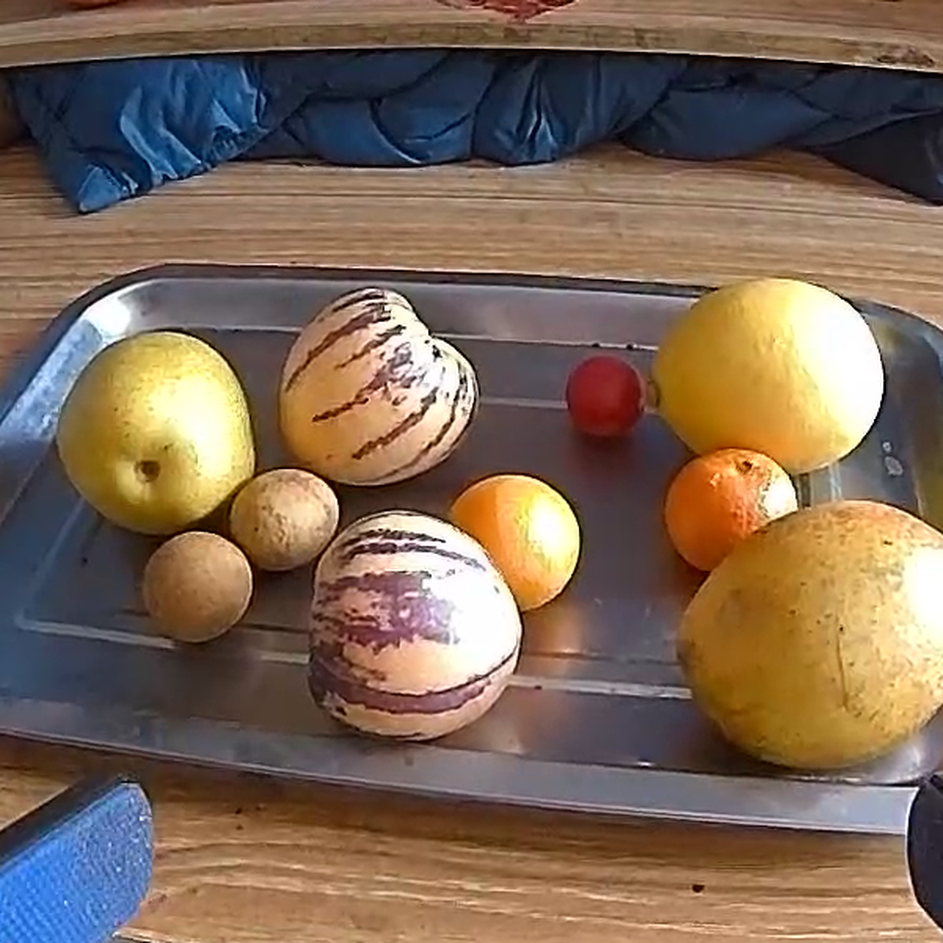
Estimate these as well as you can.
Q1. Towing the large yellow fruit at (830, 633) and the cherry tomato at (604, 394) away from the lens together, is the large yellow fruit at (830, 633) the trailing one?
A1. yes

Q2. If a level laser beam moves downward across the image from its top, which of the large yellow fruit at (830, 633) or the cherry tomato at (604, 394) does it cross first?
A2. the cherry tomato

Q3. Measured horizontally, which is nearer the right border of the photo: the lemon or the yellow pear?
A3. the lemon

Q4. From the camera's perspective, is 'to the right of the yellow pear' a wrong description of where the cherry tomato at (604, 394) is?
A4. no

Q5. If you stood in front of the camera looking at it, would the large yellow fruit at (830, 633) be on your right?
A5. no

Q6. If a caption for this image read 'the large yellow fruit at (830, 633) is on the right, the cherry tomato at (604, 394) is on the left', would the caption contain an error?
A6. no

